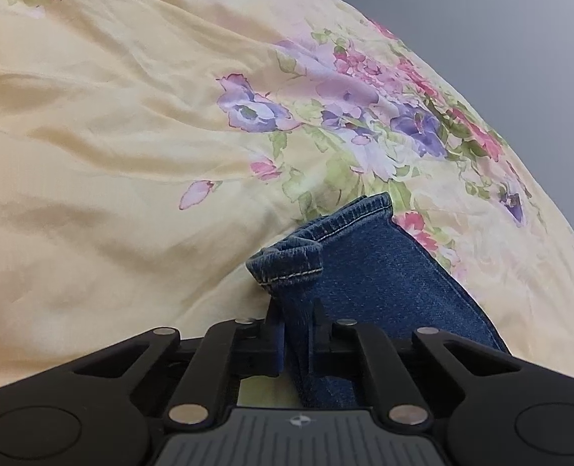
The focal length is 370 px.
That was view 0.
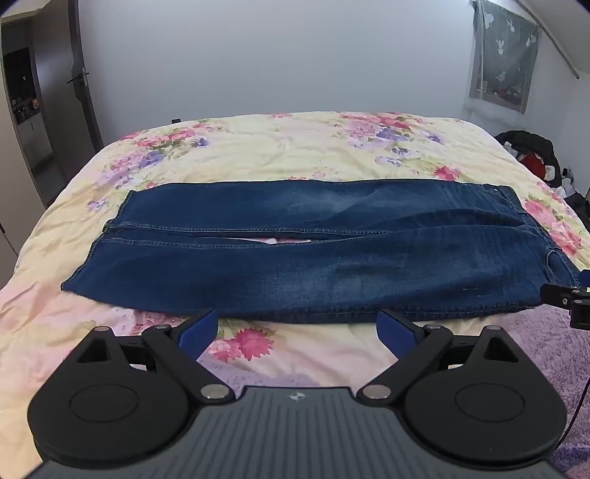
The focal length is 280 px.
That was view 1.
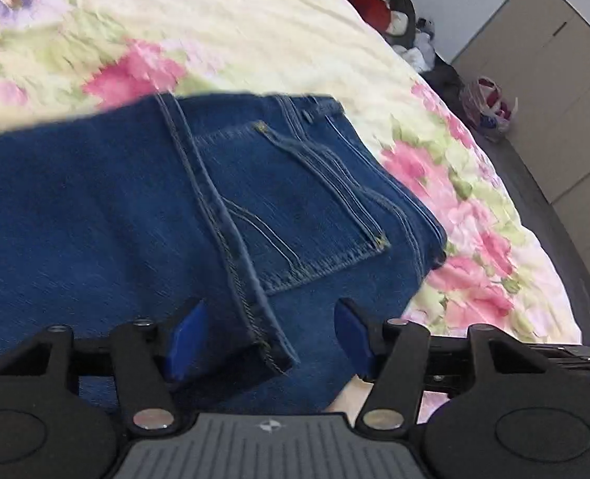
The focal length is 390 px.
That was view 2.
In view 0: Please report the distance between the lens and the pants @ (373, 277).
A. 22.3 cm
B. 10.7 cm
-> A
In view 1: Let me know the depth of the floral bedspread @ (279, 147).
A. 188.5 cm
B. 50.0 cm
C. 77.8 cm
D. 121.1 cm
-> C
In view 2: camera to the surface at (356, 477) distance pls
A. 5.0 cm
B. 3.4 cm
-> A
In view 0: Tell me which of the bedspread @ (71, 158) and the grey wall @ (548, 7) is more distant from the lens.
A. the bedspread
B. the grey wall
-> B
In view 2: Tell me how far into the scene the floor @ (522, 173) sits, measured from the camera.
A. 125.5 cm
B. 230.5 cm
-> B
